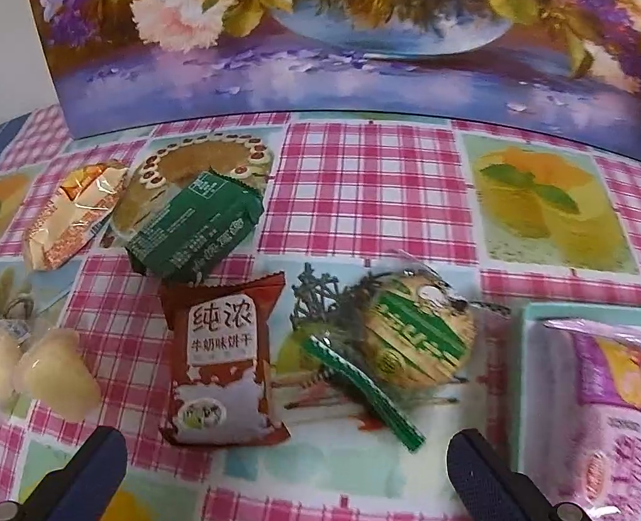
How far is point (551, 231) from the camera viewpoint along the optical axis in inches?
8.23

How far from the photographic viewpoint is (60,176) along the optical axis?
0.962 ft

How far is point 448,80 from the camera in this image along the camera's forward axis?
25.6 centimetres

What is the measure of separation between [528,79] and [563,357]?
0.695 ft

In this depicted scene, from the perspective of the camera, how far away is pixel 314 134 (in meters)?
0.27

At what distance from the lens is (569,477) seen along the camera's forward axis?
0.345ft

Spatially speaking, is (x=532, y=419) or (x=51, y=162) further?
(x=51, y=162)

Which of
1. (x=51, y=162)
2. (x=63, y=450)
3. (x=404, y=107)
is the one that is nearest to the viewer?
(x=63, y=450)

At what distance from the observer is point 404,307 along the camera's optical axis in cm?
16.6

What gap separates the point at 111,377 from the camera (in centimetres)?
17.9

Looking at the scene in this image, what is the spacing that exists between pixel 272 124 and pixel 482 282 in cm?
19.3

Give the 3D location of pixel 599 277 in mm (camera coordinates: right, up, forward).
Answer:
(168, -3, 189)

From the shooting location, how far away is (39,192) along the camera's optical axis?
0.29 m

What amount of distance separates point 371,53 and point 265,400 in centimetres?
24.2

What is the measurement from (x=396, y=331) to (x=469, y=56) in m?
0.21

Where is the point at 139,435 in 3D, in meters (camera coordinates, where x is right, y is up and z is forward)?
(-0.088, -0.084, 0.160)

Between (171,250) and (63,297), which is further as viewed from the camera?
(63,297)

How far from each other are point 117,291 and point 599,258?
299 millimetres

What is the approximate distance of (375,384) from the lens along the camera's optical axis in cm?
15.6

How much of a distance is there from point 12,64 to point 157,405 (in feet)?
1.70

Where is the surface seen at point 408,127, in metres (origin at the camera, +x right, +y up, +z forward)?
(0.066, 0.100, 0.272)

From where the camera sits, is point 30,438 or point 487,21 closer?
point 30,438

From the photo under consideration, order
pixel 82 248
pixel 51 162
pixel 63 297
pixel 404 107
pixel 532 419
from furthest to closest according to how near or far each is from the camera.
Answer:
1. pixel 51 162
2. pixel 404 107
3. pixel 82 248
4. pixel 63 297
5. pixel 532 419
